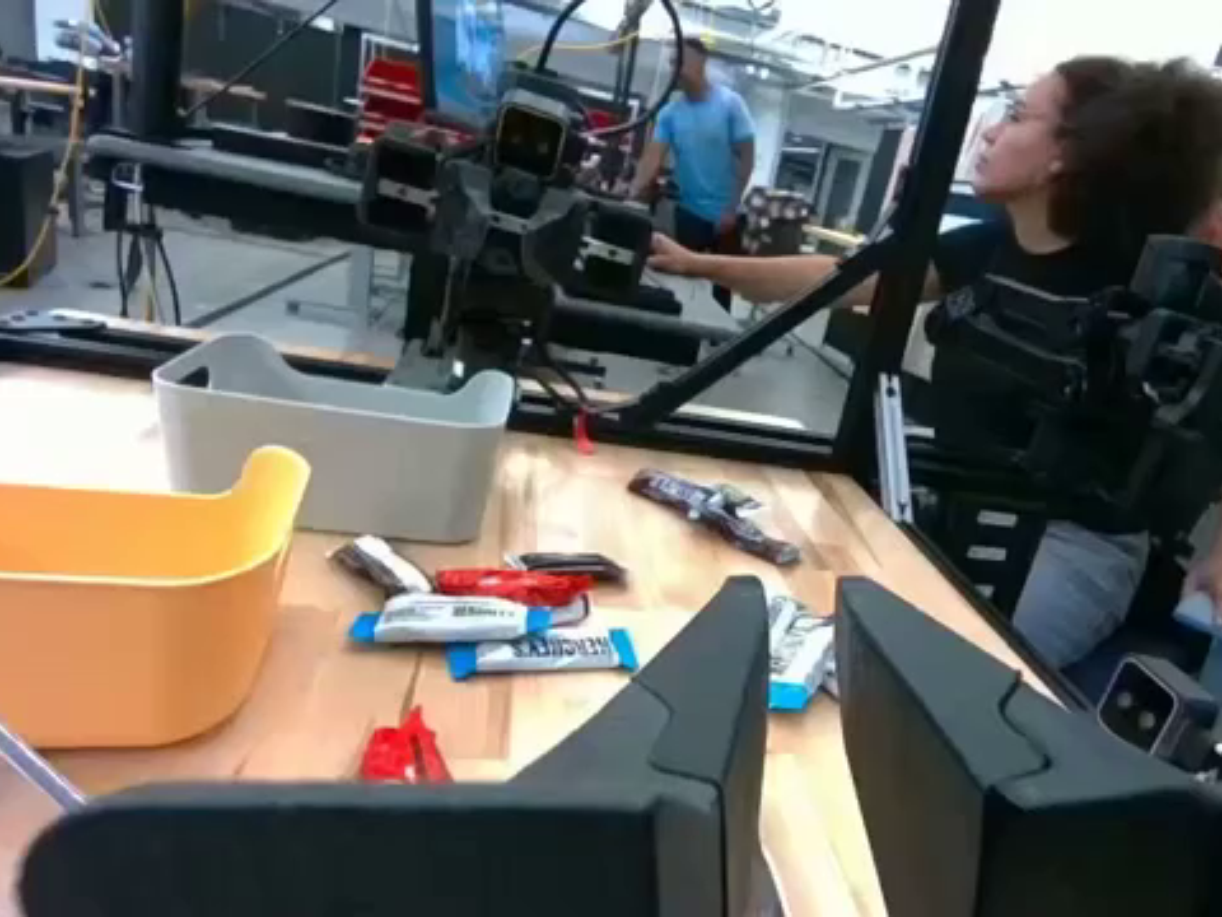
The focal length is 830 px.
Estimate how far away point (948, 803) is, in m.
0.07
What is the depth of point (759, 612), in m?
0.09
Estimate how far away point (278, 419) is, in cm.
45.9
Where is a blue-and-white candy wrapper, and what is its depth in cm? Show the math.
Pixel: (571, 648)
Endpoints: (448, 656), (632, 648)
Size in pixels = √((632 − 448)² + (656 − 648)²) = 184 px
True size ≈ 8.7 cm
Distance = focal length × true size / size in pixels = 830 × 8.7 / 184 = 39.2 cm
